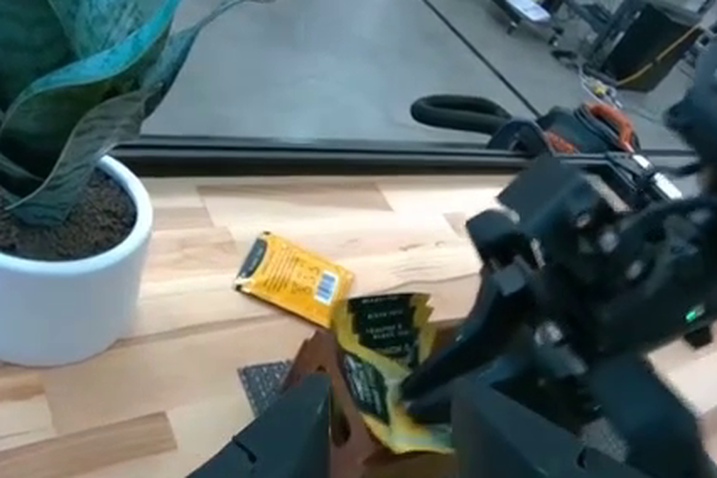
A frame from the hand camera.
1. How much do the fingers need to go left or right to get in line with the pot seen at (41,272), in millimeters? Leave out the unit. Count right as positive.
-141
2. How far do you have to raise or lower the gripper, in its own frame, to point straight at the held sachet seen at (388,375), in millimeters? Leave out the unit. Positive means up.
-79
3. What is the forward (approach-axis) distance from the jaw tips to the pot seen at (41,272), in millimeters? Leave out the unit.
124
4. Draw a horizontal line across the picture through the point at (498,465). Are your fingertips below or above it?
above
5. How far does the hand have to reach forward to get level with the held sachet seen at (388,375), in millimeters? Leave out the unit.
162
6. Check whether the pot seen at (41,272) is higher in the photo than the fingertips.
yes
